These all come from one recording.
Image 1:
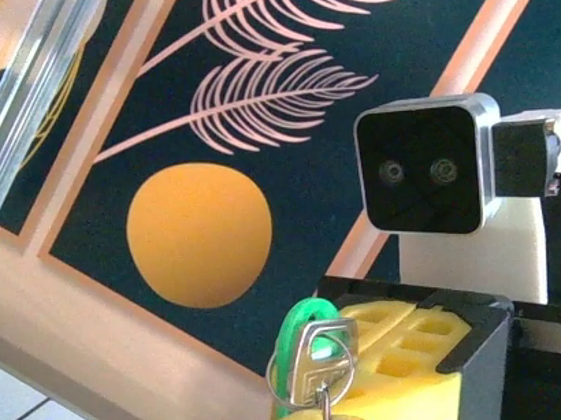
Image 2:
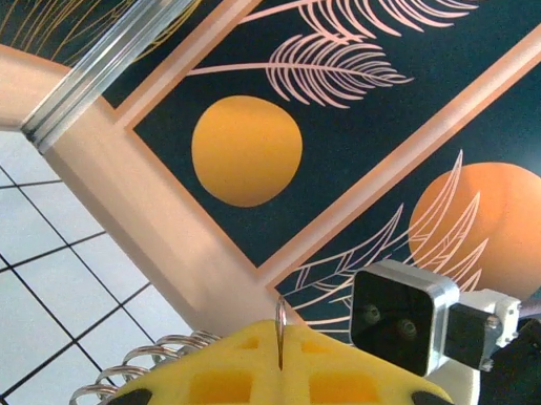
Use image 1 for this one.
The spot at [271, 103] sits 64.0 cm from the camera.
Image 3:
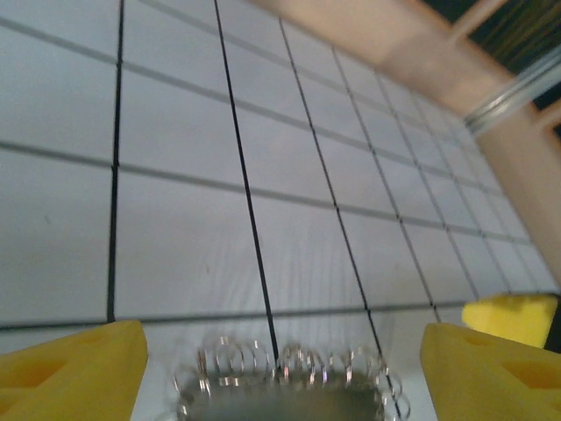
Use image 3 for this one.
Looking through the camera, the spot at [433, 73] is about 65.7 cm away.
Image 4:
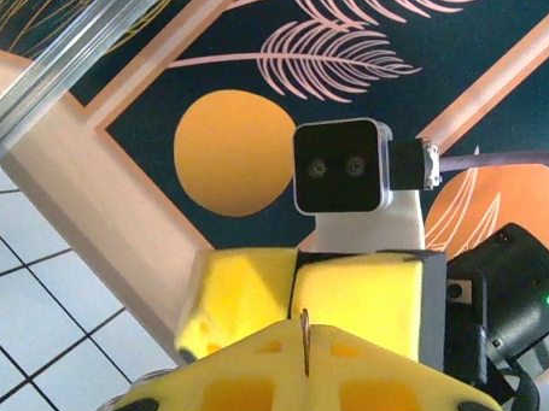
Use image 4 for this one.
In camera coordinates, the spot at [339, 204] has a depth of 20.9 cm.
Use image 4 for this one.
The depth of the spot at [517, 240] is 24.8 cm.
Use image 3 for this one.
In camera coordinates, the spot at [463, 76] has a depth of 68.2 cm.
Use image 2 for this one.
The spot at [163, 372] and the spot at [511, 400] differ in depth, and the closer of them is the spot at [163, 372].
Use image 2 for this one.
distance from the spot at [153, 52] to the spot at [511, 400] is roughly 64.5 cm
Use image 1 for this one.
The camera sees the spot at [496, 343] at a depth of 13.1 cm.
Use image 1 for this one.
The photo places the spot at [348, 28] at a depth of 62.4 cm.
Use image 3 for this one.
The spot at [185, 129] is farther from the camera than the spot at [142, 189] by 4.7 cm.
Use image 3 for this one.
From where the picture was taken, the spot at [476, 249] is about 47.3 cm away.
